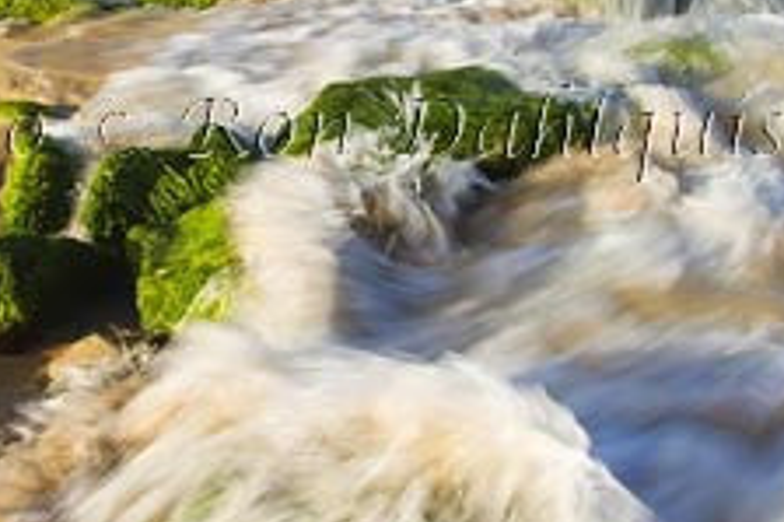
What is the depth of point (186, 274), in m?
3.57
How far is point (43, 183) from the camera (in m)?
4.32
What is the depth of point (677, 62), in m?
5.39
